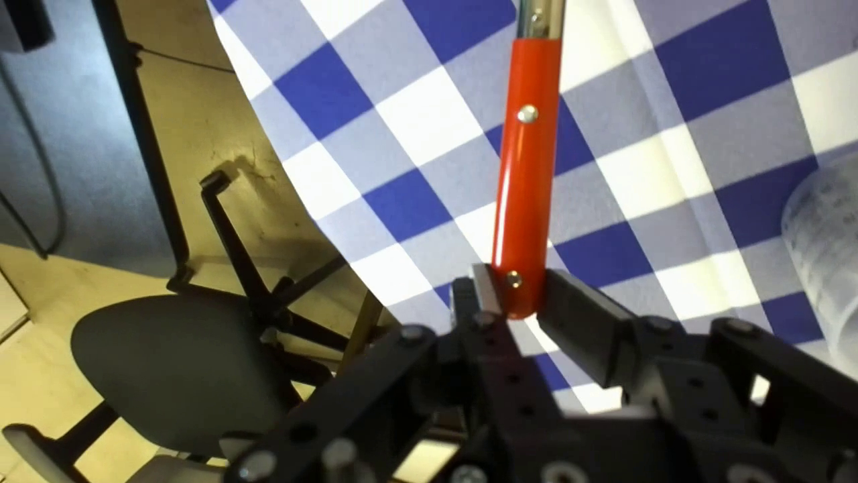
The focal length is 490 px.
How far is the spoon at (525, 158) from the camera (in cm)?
15.4
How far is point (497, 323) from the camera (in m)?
0.126
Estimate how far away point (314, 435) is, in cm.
9.0
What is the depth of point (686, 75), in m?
0.231
